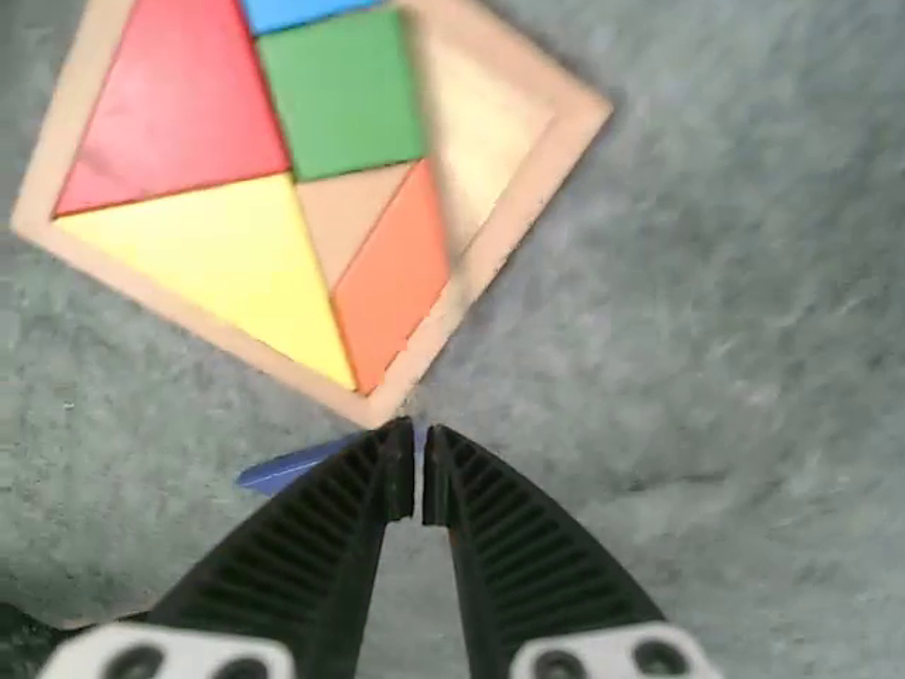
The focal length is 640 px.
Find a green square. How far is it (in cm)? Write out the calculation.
Position in the image: (341, 77)
Edge pixels: (276, 108), (414, 80)
Apparent span = sqrt((414 - 276)^2 + (108 - 80)^2) = 141 px
Actual span ≈ 3.7 cm
Depth = focal length * actual span / apparent span = 640 * 3.7 / 141 = 16.8 cm
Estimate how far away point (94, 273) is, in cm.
18.8
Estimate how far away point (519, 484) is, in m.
0.113
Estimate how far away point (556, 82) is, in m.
0.166
